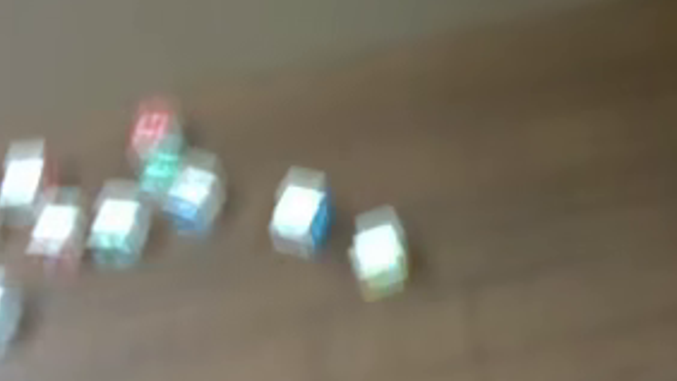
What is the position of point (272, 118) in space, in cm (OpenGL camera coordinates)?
(-5.6, 6.4, -70.0)

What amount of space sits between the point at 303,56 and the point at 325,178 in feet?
0.50

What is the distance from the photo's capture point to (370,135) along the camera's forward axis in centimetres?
66.4

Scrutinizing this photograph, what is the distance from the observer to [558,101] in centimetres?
65.3

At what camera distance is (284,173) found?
2.134ft

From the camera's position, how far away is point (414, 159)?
63.8 cm

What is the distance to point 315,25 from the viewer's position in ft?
2.33

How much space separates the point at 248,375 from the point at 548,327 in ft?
0.66

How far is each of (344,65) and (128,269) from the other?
10.63 inches

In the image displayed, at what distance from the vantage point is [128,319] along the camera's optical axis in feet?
1.91

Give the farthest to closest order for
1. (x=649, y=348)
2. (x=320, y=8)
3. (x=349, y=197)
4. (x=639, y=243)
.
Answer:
(x=320, y=8)
(x=349, y=197)
(x=639, y=243)
(x=649, y=348)

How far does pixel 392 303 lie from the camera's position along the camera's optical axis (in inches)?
21.61

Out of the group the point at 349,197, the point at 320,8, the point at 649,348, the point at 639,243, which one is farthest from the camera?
the point at 320,8

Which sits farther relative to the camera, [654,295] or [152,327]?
[152,327]

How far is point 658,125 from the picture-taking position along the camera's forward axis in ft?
2.02

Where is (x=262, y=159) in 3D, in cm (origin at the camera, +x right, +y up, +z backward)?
(-6.2, 2.7, -66.8)

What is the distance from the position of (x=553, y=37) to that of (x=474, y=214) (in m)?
0.23

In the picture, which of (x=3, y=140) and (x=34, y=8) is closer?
(x=34, y=8)

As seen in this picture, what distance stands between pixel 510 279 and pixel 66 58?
428 millimetres

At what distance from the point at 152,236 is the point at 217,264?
0.216 feet

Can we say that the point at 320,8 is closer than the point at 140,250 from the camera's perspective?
No

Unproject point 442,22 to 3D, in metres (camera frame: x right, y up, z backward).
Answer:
(0.101, 0.160, -0.730)

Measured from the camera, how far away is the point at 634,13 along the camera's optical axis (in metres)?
0.72
